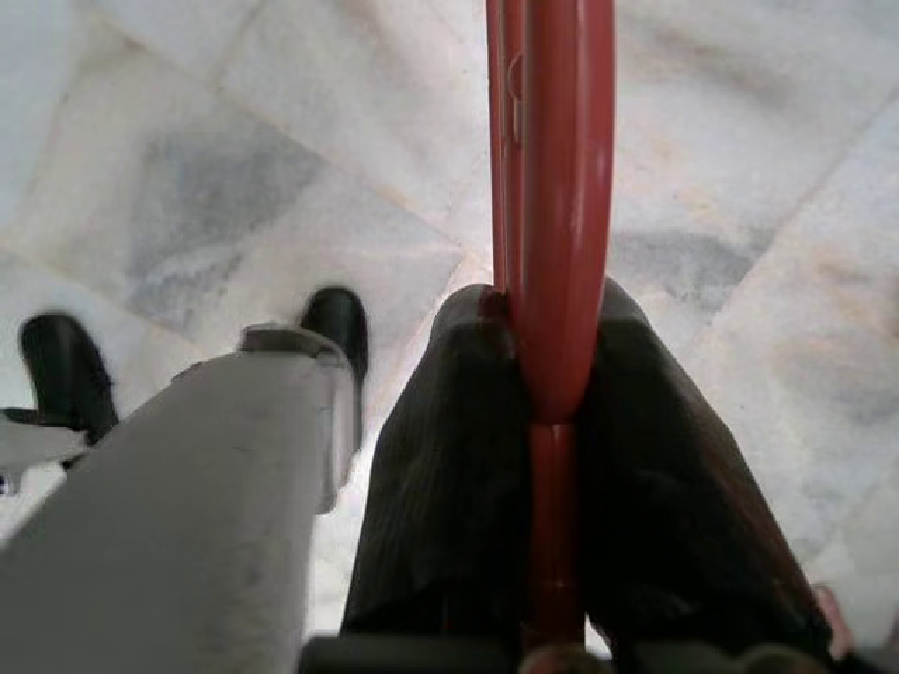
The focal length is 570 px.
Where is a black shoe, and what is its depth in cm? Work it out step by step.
Location: (335, 312)
Endpoints: (313, 295), (367, 350)
Apparent size = sqrt((367 - 313)**2 + (350 - 295)**2) = 77 px
Actual size ~ 8.4 cm
Distance from the camera = focal length * actual size / apparent size = 570 * 8.4 / 77 = 62.2 cm
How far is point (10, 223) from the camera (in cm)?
58.0
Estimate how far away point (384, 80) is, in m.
0.60
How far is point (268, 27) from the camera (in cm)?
58.1
